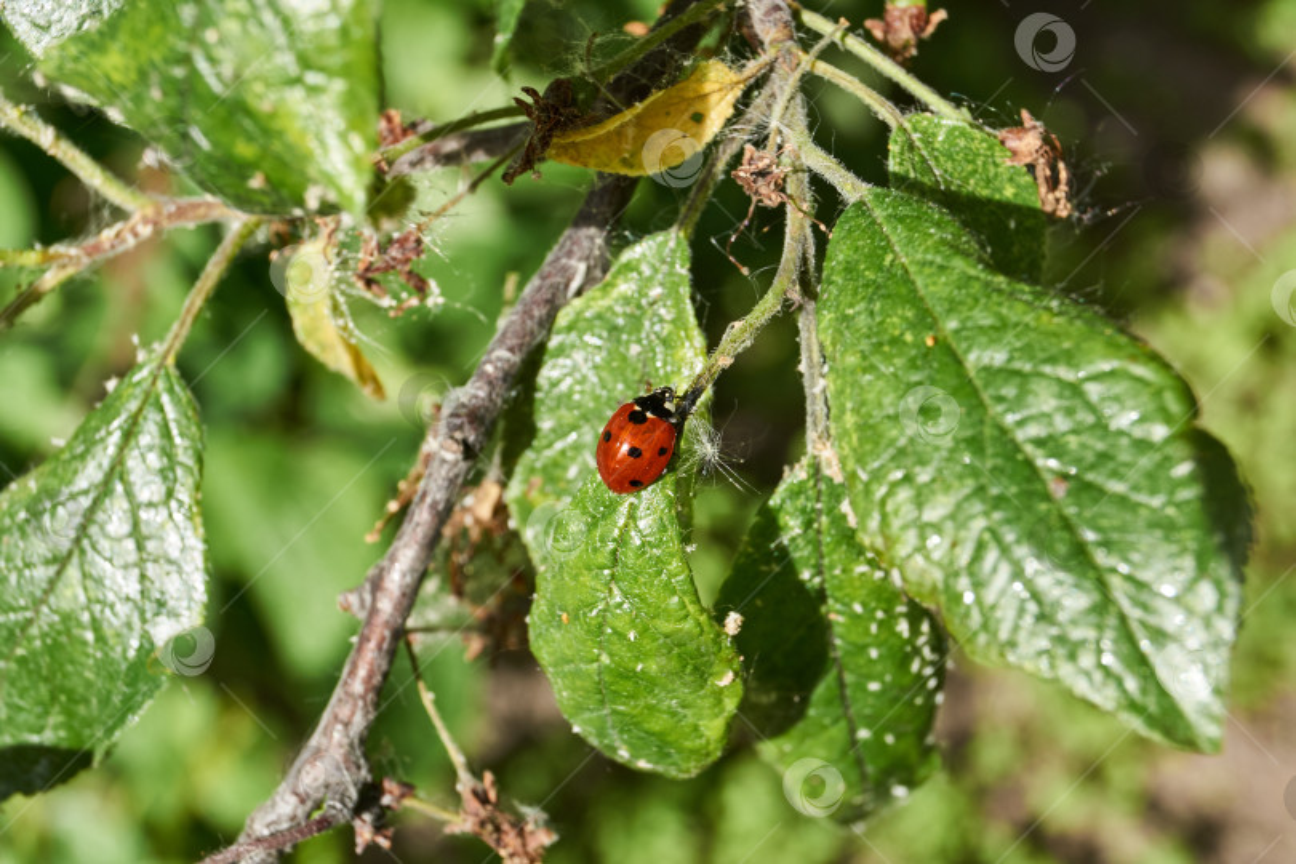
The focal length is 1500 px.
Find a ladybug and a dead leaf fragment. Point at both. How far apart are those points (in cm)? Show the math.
Ladybug: at (639, 442), depth ≈ 10.1 cm
Dead leaf fragment: at (656, 125), depth ≈ 10.5 cm
Difference across the image ≈ 2.2 cm
Depth difference = 10.5 − 10.1 = 0.4 cm
Total distance = √(difference across the image² + depth difference²) = √(2.2² + 0.4²) = 2.2 cm
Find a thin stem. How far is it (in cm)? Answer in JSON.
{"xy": [764, 303], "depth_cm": 9.8}
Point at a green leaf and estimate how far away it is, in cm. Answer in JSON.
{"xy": [1032, 472], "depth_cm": 8.8}
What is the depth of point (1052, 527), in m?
0.09
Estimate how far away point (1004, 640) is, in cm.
8.7
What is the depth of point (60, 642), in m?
0.12
